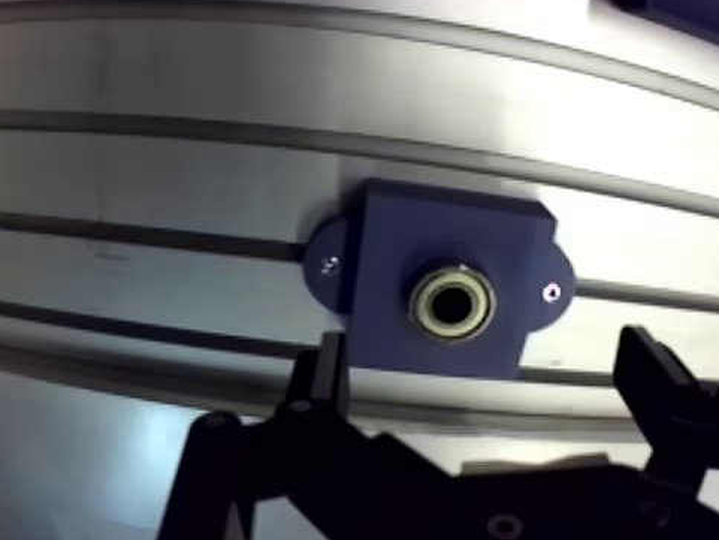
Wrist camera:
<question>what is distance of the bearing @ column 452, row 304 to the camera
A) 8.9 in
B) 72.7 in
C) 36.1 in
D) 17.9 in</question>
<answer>A) 8.9 in</answer>
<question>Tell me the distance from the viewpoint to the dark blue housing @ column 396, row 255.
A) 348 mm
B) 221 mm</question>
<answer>B) 221 mm</answer>
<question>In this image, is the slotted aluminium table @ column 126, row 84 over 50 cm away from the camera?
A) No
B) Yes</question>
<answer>A) No</answer>
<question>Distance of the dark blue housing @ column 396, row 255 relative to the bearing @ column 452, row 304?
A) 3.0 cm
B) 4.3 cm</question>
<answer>A) 3.0 cm</answer>
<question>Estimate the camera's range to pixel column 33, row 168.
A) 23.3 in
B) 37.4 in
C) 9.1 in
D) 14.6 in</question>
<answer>C) 9.1 in</answer>
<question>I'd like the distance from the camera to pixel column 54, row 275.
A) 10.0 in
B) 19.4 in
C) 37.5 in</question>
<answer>A) 10.0 in</answer>
